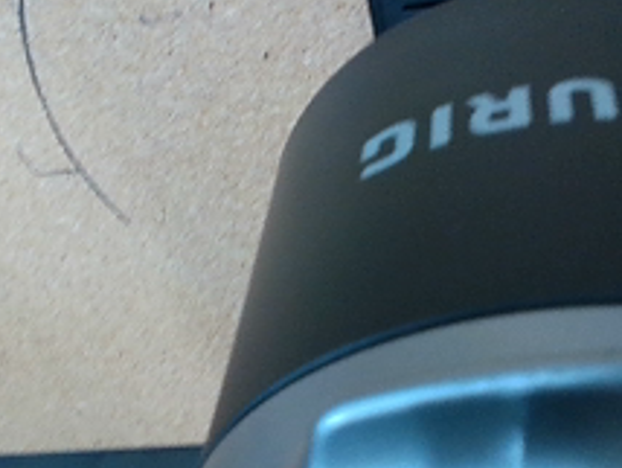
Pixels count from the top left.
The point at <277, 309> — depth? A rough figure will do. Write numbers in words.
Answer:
twelve centimetres
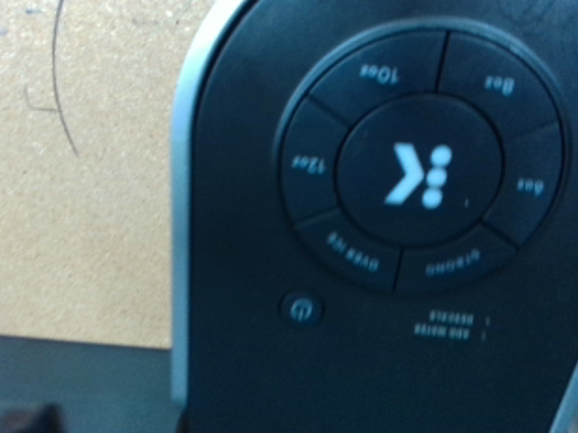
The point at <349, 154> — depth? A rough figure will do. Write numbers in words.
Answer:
thirteen centimetres
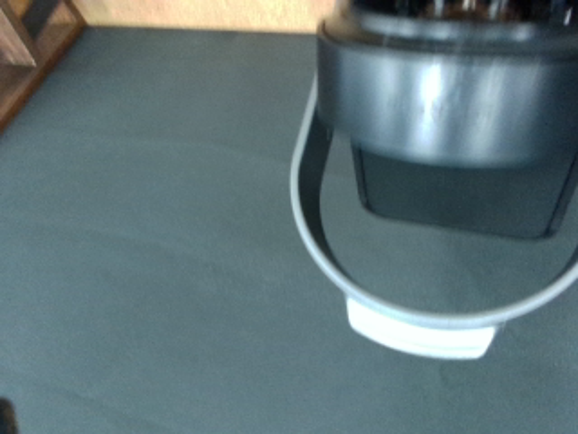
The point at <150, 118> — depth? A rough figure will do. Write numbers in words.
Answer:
sixty-two centimetres
